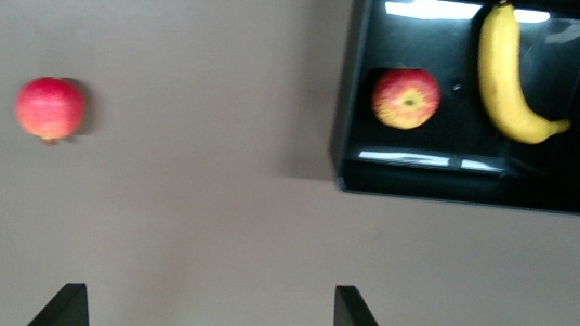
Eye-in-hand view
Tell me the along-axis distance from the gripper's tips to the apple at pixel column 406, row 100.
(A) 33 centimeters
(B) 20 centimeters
(A)
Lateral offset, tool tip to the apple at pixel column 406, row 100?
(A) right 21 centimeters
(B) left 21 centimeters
(A)
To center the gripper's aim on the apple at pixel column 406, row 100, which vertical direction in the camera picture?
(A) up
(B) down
(A)
